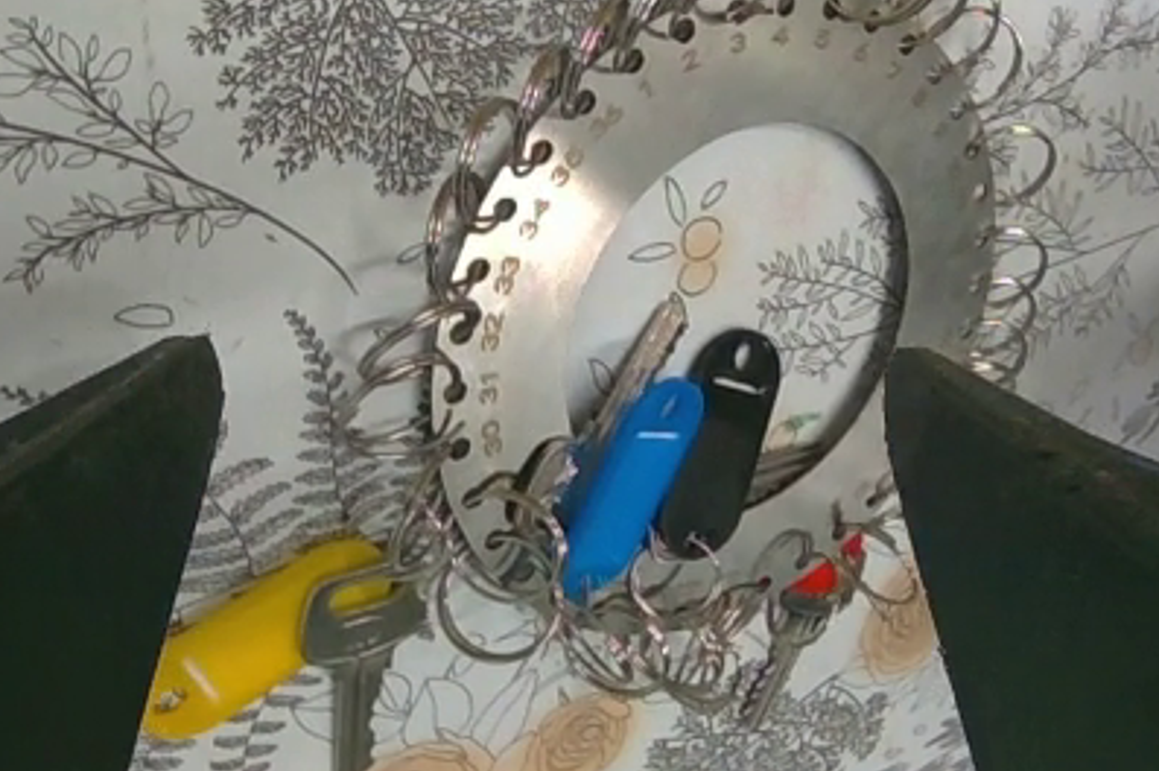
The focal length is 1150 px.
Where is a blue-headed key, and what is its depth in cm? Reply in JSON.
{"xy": [649, 445], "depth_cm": 21.8}
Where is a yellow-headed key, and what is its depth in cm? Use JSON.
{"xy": [240, 649], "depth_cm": 19.5}
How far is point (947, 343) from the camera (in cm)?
26.8
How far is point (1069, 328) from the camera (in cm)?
29.8
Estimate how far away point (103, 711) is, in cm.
11.5
